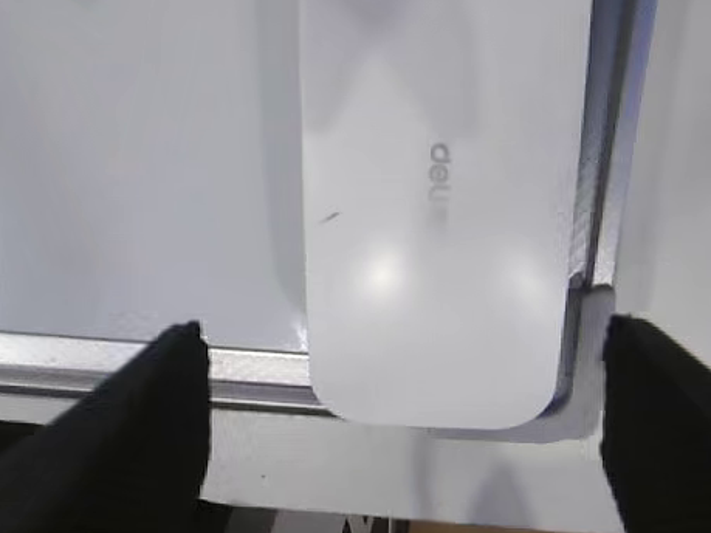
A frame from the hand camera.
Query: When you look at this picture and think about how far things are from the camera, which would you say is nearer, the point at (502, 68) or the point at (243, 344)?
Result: point at (502, 68)
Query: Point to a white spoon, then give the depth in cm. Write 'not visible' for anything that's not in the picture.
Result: not visible
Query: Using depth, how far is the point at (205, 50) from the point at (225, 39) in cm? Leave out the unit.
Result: 0.6
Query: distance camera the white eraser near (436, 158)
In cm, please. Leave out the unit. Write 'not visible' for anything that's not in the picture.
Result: 16.3
